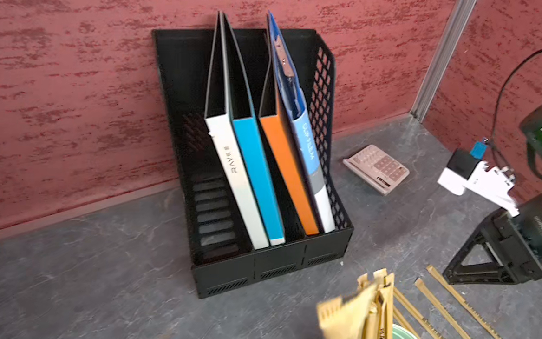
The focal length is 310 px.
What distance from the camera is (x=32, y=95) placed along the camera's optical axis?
0.495 meters

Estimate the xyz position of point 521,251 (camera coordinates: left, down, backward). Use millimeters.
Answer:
(-244, 75, -262)

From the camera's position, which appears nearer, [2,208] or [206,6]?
[206,6]

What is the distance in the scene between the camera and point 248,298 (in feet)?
1.681

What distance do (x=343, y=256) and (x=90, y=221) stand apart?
442mm

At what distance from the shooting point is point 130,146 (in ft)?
1.981

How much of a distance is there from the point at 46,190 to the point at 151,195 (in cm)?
15.0

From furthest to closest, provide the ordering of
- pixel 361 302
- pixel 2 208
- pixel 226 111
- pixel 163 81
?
pixel 2 208 > pixel 163 81 > pixel 226 111 > pixel 361 302

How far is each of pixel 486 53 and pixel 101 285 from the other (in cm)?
90.7

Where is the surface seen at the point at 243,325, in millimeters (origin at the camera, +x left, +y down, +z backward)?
(37, 222, -485)

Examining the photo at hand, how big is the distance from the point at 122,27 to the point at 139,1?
4.0 cm

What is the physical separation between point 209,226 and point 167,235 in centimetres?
6.8

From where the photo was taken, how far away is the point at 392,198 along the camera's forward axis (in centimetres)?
66.2

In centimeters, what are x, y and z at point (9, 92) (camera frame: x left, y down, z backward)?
(32.5, -9.1, -48.3)

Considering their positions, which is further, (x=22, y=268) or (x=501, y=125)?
(x=501, y=125)

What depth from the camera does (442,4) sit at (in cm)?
69.6

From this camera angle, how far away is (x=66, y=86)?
50.2 centimetres

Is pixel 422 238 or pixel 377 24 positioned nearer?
pixel 422 238

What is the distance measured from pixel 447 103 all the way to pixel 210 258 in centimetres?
73.7

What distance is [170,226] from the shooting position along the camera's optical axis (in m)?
0.602

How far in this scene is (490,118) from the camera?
0.717m

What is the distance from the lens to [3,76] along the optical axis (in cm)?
46.9

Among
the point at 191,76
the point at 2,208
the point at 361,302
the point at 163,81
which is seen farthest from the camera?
the point at 2,208
